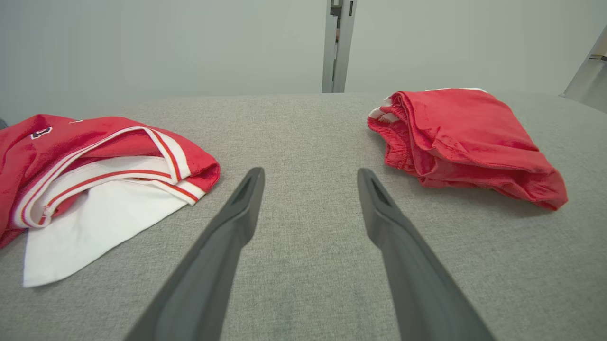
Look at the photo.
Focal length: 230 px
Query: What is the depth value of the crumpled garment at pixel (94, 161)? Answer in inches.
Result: About 8.5 inches.
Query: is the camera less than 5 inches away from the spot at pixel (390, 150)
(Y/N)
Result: N.
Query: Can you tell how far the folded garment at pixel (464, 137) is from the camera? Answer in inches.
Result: About 8.2 inches.
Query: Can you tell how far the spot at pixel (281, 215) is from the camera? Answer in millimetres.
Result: About 202 millimetres.
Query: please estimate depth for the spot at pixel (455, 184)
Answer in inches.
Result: About 8.8 inches.
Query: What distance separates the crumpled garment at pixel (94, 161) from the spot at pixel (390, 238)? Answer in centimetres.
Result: About 27.2 centimetres.
